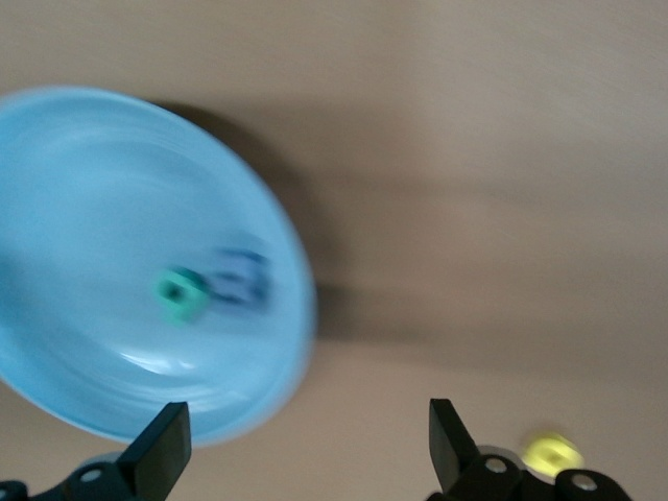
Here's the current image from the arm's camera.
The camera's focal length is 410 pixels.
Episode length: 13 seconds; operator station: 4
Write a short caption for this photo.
Blue dish near a robot gripper
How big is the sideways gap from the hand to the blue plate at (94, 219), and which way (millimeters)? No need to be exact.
119 mm left
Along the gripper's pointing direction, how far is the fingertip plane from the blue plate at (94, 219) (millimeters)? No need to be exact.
56 mm
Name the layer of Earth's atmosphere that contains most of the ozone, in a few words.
The stratosphere
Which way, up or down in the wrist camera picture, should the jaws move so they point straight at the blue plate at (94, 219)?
up
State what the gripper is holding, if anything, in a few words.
Nothing, it's open
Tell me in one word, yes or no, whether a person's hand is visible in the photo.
No
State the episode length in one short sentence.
The episode length is 13 seconds.
